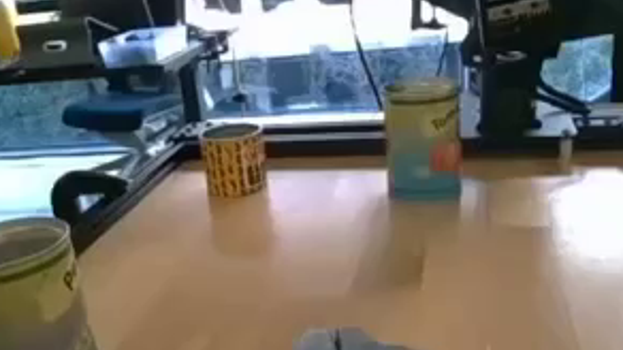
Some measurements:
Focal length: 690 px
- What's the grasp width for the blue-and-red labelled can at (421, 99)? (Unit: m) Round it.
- about 0.06 meters
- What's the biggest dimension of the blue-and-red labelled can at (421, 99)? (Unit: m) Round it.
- about 0.10 meters
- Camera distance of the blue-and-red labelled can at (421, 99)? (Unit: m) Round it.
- about 0.58 meters
